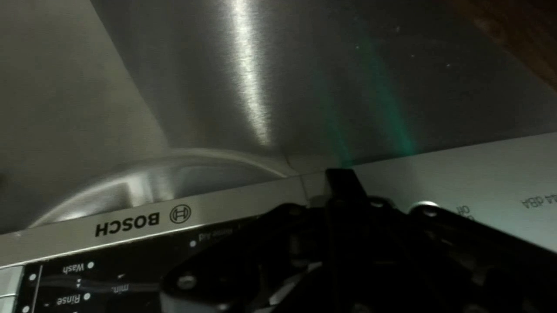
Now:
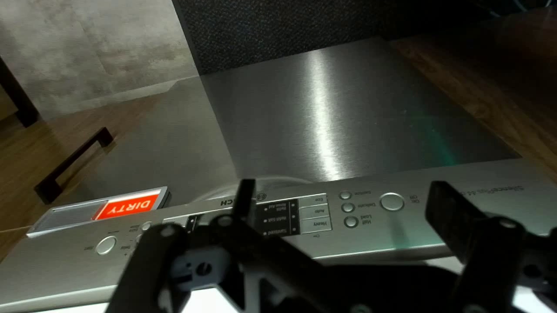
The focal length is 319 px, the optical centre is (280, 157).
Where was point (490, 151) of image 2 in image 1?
[543, 108]
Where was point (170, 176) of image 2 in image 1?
out of view
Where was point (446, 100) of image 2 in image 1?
[449, 13]
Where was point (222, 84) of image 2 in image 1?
out of view
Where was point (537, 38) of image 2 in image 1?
out of view
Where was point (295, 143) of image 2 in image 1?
[229, 80]
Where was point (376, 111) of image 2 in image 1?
[351, 25]
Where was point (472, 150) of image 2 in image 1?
[516, 106]
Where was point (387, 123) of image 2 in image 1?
[373, 49]
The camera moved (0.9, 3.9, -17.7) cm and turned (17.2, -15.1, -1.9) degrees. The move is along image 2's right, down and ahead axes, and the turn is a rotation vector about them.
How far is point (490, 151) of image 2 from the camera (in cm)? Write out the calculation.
In image 1: (543, 108)
Lens distortion: small
Corrected for the turn = (543, 108) rotated by (-17.2, 15.1, 1.9) degrees = (730, 218)
Shift in x = 730 - 490 = 240 px
Pixels from centre = 730 - 280 = 450 px
Depth = (focal length * move right - pixels from centre * move ahead) / shift = (319 * 0.9 - 450 * (-17.7)) / 240 = (287.1 - (-7965)) / 240 = 8252.1 / 240 = 34.4 cm
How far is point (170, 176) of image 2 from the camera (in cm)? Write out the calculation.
In image 1: out of view, so can't triangulate
Estimated depth: about 45.8 cm
